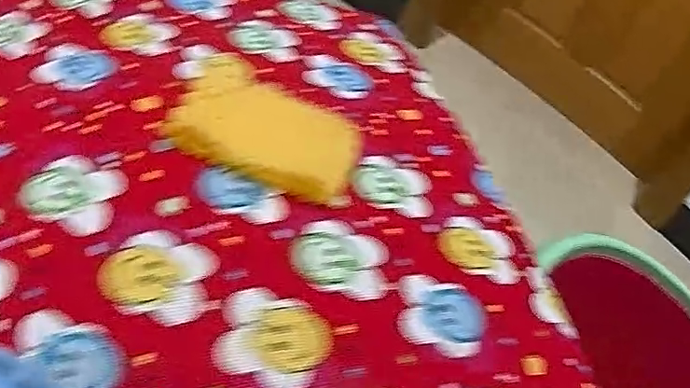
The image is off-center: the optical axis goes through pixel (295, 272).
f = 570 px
Input: quick one: x, y, z of the yellow sponge-like square from the camera in millimetres? axes x right, y down, z forward.
Output: (-12, -56, 242)
